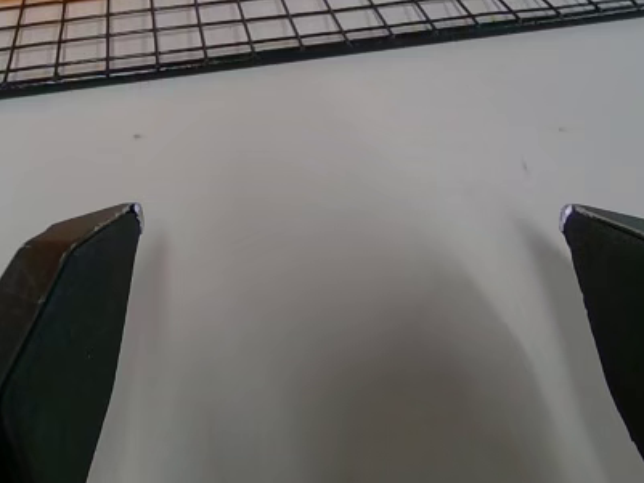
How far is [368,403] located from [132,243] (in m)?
0.046

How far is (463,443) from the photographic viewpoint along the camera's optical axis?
0.099 m

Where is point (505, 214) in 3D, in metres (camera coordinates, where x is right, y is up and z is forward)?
(0.037, 0.006, 0.130)

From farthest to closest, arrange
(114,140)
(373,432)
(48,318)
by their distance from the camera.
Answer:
(114,140)
(373,432)
(48,318)

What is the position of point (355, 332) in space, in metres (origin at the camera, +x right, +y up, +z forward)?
(0.006, -0.016, 0.111)

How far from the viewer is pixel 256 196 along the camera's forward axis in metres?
0.131

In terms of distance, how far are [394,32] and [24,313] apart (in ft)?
0.438

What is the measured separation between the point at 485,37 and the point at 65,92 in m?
0.112

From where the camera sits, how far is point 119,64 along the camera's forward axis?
0.161 m

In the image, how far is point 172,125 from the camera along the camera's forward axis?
0.145 m

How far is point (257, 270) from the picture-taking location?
119 millimetres

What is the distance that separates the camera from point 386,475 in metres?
0.096

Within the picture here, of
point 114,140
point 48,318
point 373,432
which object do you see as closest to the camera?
point 48,318

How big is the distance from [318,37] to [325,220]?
6.6cm

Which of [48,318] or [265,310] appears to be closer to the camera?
[48,318]

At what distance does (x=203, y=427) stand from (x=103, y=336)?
25 millimetres

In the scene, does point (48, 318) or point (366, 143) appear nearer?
point (48, 318)

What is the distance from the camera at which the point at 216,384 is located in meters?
0.105

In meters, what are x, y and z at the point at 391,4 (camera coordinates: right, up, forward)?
(0.020, 0.069, 0.179)

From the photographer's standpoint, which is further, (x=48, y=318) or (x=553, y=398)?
(x=553, y=398)

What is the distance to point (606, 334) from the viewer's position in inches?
3.66

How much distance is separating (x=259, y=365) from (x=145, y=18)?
0.380 ft

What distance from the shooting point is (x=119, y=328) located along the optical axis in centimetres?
9.3
